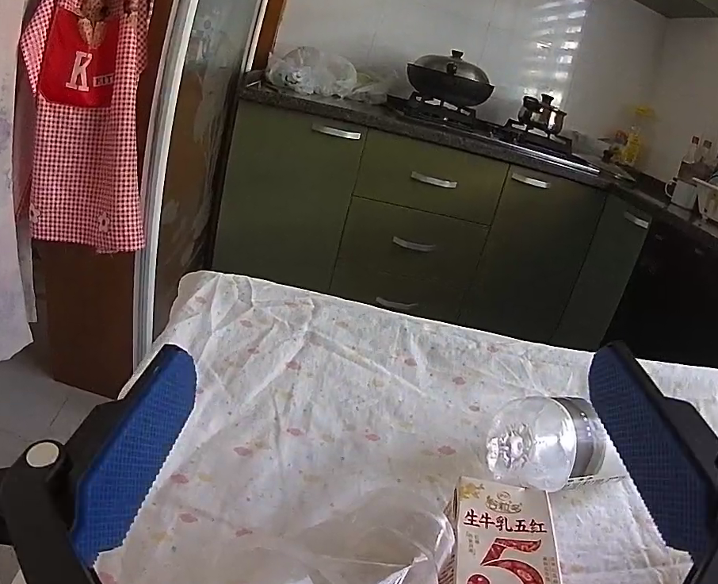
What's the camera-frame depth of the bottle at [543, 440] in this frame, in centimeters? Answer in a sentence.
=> Seen from the camera, the bottle at [543, 440] lies at a depth of 26.3 cm.
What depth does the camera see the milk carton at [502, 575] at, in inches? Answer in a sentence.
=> In camera coordinates, the milk carton at [502, 575] has a depth of 7.3 in.
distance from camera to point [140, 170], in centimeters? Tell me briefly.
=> Point [140, 170] sits 81.9 cm from the camera.
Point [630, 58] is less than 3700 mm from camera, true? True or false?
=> True
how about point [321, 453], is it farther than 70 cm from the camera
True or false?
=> False
